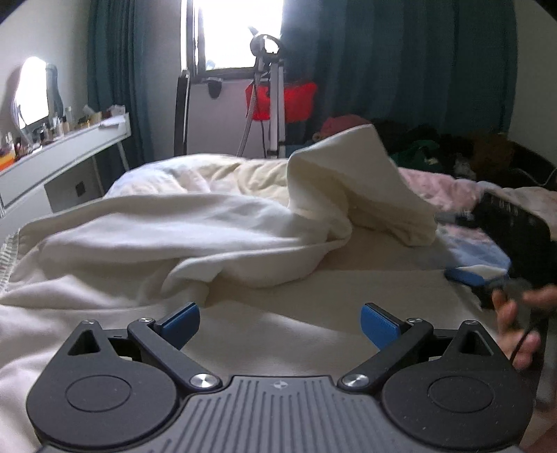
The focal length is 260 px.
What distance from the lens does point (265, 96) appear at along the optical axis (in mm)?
1088

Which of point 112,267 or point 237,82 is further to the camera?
point 237,82

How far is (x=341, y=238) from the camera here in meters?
0.322

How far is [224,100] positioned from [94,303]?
5.313 feet

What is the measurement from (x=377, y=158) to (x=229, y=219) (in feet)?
0.682

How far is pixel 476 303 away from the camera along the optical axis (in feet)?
0.819

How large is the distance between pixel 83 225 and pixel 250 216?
26.3 centimetres

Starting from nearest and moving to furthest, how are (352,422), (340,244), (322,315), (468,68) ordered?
(352,422) < (322,315) < (340,244) < (468,68)

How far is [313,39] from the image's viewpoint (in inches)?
48.13

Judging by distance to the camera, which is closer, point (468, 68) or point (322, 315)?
point (322, 315)

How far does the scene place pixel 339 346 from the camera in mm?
215

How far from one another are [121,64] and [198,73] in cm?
61.7

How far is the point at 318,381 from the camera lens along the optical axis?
0.060 meters

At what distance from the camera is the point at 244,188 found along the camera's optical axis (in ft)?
1.613

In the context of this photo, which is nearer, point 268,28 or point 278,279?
point 278,279

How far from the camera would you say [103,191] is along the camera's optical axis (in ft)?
5.447

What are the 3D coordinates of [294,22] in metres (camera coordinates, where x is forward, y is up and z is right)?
(1.183, 1.338, 0.082)

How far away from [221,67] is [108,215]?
1.687 m

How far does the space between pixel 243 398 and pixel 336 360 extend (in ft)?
0.567

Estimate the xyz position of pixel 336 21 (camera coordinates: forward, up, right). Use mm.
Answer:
(1149, 1346, 339)

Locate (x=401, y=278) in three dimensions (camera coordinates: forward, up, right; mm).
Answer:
(297, -47, 150)

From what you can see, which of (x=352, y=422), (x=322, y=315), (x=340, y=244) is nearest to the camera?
(x=352, y=422)

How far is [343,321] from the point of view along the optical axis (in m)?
0.241
